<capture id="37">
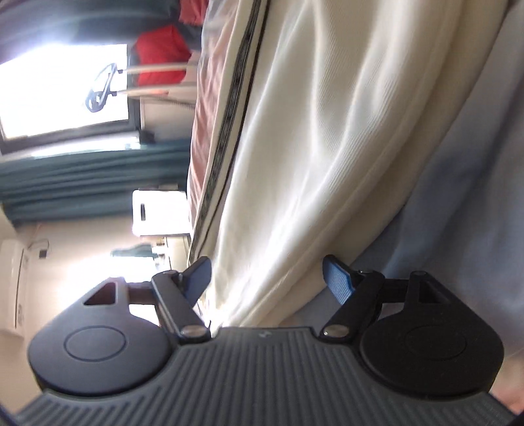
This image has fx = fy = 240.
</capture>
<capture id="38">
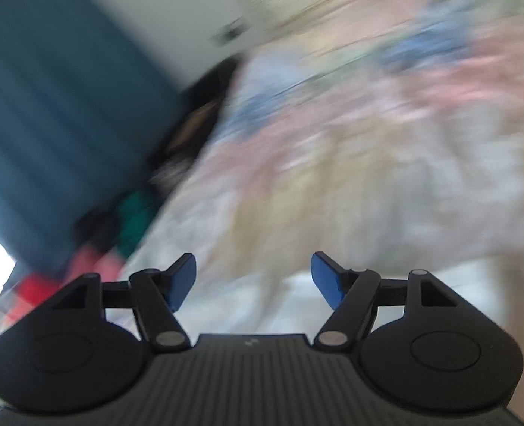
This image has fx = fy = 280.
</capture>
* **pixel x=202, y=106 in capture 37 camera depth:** 17.5 inches.
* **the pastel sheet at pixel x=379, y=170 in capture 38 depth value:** 13.4 inches.
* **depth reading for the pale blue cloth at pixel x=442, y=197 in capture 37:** 3.6 inches.
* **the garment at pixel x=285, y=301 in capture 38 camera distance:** 12.4 inches.
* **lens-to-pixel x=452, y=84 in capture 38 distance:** 11.9 inches.
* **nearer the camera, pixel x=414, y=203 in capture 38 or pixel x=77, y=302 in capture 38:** Pixel x=77, y=302 in capture 38.
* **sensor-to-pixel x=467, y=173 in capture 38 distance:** 9.2 inches.
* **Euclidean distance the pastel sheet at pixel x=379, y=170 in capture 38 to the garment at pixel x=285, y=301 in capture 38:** 8.0 inches.
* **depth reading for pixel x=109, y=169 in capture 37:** 61.3 inches.
